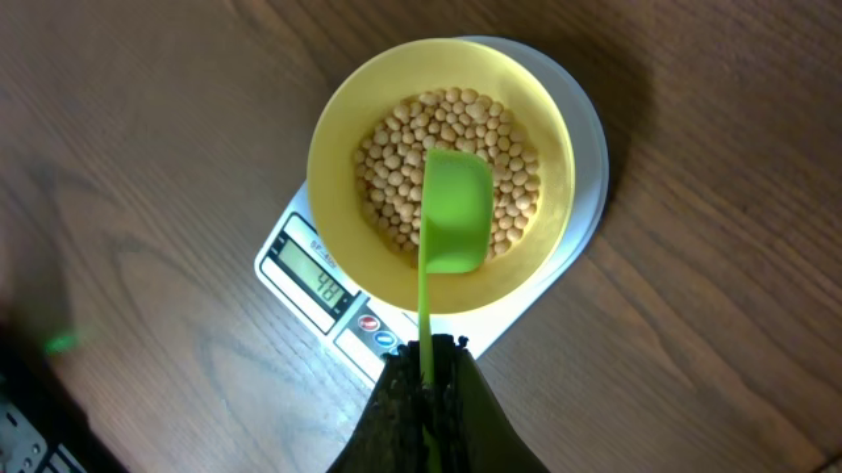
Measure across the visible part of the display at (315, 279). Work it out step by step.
Physical span ≈ 5.2 cm
Endpoints: (282, 249), (338, 300)
Apparent span = sqrt((338 - 282)^2 + (300 - 249)^2) = 76 px
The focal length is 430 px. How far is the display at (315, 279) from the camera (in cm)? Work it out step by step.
Depth = focal length * physical span / apparent span = 430 * 5.2 / 76 = 29.4 cm
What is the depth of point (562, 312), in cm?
25.8
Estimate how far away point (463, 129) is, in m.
0.214
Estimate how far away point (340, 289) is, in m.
0.278
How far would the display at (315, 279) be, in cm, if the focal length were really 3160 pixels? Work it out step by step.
Depth = focal length * physical span / apparent span = 3160 * 5.2 / 76 = 216.2 cm
